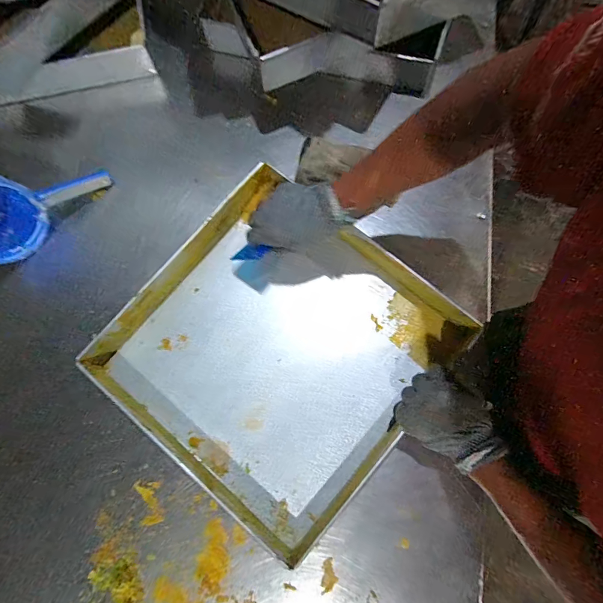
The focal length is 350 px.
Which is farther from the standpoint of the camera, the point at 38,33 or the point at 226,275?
the point at 38,33

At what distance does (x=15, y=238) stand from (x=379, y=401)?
701 millimetres

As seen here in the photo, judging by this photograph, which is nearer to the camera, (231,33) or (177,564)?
(177,564)

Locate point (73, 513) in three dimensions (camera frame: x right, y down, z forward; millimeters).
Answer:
(-365, 341, 519)

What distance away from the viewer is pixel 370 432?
0.552 m

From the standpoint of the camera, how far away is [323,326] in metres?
0.607

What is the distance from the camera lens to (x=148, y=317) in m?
0.623

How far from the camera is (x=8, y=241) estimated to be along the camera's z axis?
640 millimetres

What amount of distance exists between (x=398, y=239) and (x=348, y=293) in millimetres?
137

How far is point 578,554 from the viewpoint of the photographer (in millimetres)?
365

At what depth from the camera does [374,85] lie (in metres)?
0.761

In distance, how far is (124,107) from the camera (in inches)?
33.52

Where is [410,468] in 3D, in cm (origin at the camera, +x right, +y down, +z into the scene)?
(17.7, 27.4, 54.0)

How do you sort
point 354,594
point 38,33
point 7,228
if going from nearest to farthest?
1. point 354,594
2. point 7,228
3. point 38,33

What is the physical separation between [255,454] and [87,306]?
41.9 centimetres

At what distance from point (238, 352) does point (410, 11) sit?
2.194ft

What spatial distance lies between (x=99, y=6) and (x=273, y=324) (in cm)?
66.0

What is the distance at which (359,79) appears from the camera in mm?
753

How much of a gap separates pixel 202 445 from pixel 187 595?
0.224 meters

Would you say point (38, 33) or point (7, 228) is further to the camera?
point (38, 33)

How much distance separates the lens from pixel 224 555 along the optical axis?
502 millimetres

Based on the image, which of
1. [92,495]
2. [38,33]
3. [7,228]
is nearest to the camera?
[92,495]

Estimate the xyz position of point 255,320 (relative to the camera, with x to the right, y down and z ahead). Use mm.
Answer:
(-80, 37, 608)
